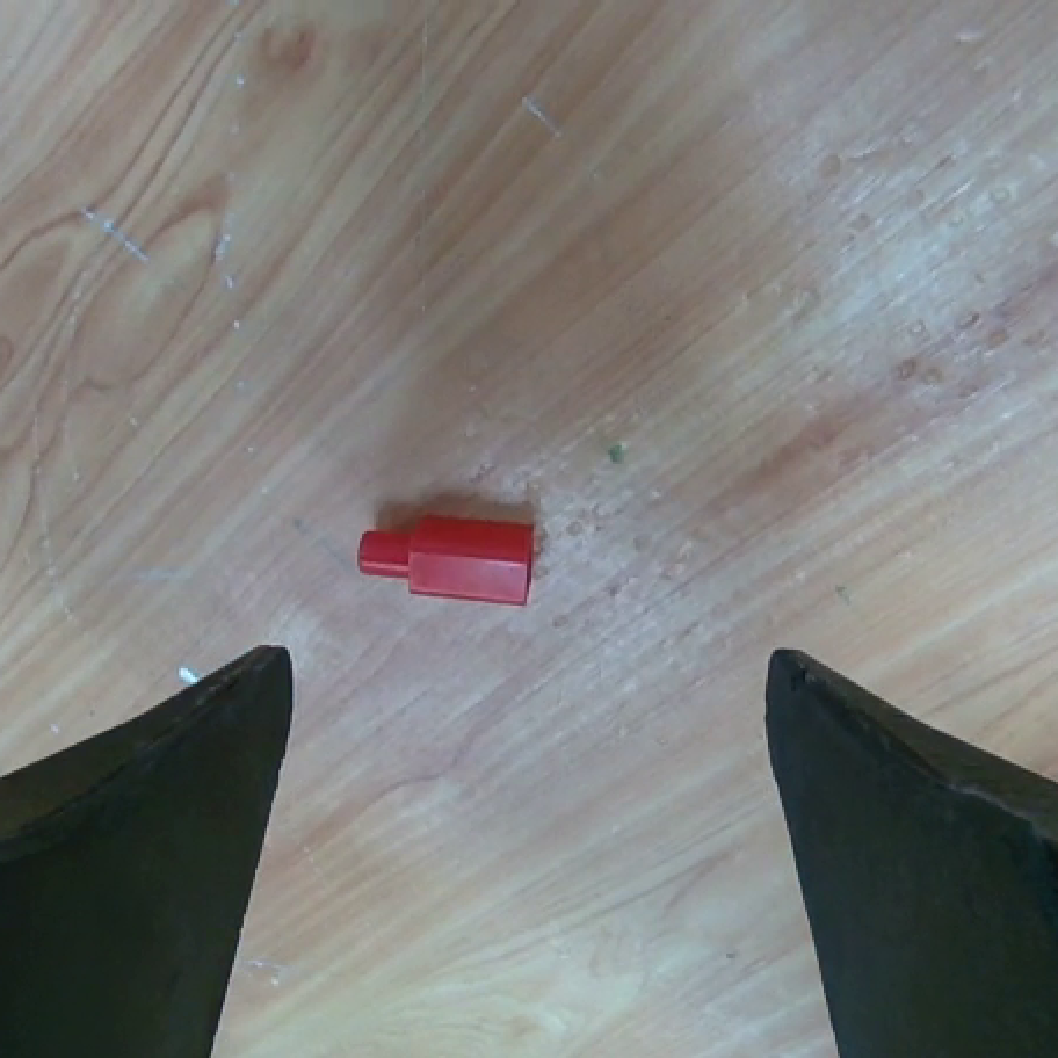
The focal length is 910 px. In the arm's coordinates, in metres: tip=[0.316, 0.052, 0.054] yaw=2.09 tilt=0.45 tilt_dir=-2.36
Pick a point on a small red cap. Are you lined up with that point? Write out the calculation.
Small red cap: at (455, 558)
Where the gripper would land: (519, 591)
Offset right in the image ≈ -0.013 m
Offset up in the image ≈ 0.006 m
Image right, in the arm's axes = (cos(yaw), sin(yaw)) = (cos(2.09), sin(2.09)) = (-0.496, 0.868)
Image up, in the arm's axes = (-sin(yaw), cos(yaw)) = (-0.868, -0.496)
Move = offset right × image right + offset up × image up = -0.013 × (-0.496, 0.868) + 0.006 × (-0.868, -0.496) = (0.001, -0.014) m
New position = tip + move = (0.316, 0.052) + (0.001, -0.014) = (0.317, 0.038) m
Length of the move = √(0.001² + (-0.014)²) = 0.014 m
Lined up (within 0.02 m)? 0.014 < 0.02, so yes
